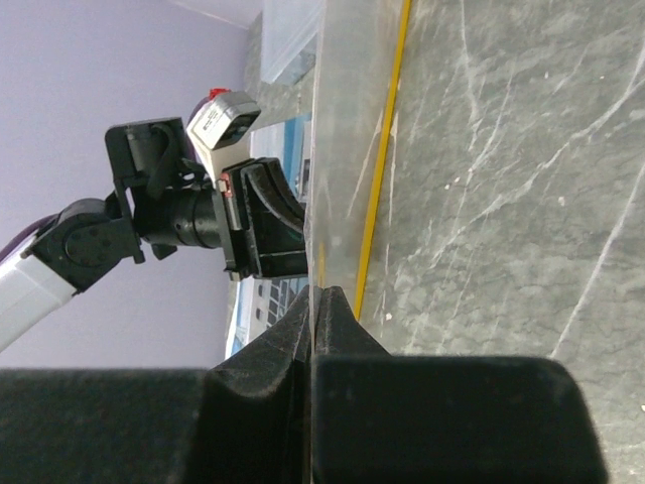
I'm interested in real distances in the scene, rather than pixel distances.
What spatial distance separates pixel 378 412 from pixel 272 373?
4.6cm

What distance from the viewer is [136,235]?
1.312 ft

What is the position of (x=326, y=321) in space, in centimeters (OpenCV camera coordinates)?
(0.1, 1.9, 10.6)

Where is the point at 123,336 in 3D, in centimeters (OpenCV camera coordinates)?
(-34.4, 16.3, 77.0)

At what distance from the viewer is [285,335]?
97 mm

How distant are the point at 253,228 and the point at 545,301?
24.1cm

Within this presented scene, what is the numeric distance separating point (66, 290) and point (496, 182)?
361 millimetres

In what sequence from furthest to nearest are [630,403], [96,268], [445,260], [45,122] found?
[45,122]
[96,268]
[445,260]
[630,403]

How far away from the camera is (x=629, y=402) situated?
19.7 cm

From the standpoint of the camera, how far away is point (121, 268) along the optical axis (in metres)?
0.763

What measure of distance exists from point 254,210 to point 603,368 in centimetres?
28.1

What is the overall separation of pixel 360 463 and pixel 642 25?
0.849 ft

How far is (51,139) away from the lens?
71.4cm

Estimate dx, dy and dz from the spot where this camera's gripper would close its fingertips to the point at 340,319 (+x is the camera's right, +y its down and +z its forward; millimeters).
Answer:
(4, 1, -42)

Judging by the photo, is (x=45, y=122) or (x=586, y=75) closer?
(x=586, y=75)

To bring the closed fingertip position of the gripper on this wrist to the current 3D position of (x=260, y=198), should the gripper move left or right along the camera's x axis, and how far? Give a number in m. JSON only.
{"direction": "left", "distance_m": 0.054}

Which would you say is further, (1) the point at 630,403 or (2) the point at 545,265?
(2) the point at 545,265

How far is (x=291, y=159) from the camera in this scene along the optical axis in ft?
1.890

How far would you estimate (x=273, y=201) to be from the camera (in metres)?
0.384

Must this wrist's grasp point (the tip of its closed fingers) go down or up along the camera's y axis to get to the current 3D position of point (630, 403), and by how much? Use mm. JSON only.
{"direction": "down", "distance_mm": 58}

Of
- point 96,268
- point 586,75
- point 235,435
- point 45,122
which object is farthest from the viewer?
point 45,122

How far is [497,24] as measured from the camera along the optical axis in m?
0.283

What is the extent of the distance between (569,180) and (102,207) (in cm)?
37.3

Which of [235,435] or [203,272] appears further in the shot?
[203,272]

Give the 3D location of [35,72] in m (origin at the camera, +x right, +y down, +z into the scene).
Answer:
(-0.451, -0.268, 0.701)

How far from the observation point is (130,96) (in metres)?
0.764

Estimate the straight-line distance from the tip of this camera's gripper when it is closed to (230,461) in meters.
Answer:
0.108
